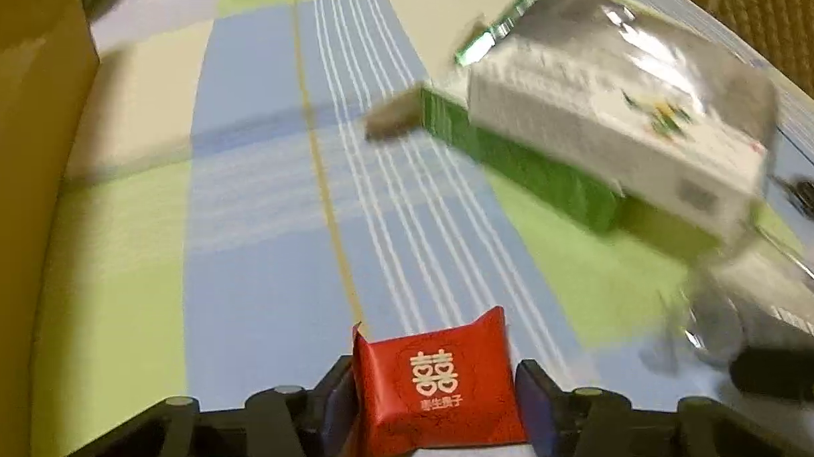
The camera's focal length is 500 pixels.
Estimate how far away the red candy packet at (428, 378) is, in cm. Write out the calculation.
Physical size: about 3.5 cm
Endpoints: (421, 334), (440, 446)
Apparent size = sqrt((440 - 421)^2 + (446 - 334)^2) = 114 px
Distance = focal length * physical size / apparent size = 500 * 3.5 / 114 = 15.4 cm
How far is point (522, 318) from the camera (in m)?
0.186
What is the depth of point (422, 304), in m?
0.189
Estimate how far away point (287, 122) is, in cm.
25.9
